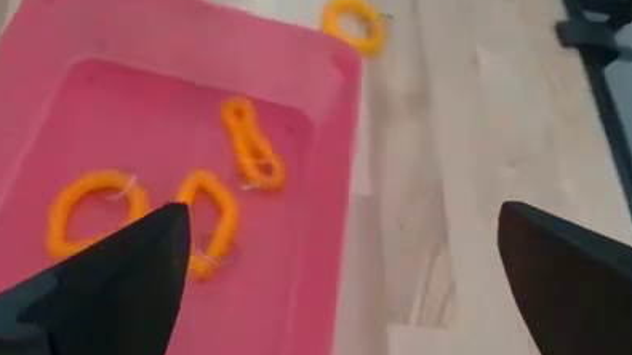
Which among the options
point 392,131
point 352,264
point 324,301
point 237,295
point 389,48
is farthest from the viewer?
point 389,48

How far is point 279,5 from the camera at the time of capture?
1.303ft

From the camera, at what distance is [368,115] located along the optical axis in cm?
37.0

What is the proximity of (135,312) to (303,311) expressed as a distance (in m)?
0.21

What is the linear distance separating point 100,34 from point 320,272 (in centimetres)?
20.4

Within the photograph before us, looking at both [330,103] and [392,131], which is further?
[392,131]

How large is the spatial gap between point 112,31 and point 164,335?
0.27 m

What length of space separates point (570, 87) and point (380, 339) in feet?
0.92

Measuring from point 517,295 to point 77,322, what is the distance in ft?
0.26

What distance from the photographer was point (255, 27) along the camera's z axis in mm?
301

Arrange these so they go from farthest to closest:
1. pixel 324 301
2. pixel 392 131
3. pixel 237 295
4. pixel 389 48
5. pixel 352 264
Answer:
pixel 389 48 > pixel 392 131 > pixel 352 264 > pixel 237 295 > pixel 324 301

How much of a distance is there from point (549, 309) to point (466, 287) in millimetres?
247

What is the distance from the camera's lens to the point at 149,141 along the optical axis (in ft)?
1.04

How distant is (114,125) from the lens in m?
0.32

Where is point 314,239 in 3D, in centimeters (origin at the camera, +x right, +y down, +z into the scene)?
(-0.1, 3.4, 29.7)

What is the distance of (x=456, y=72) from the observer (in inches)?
16.15

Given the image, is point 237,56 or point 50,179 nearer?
point 50,179

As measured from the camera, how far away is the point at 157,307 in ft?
0.29

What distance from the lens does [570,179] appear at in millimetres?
390

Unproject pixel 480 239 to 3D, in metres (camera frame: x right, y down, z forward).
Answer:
(0.108, 0.040, 0.347)

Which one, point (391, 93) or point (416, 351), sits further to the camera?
point (391, 93)

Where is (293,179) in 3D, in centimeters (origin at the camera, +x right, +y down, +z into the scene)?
(-1.5, 0.1, 33.0)

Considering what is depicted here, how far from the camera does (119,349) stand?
0.248 feet
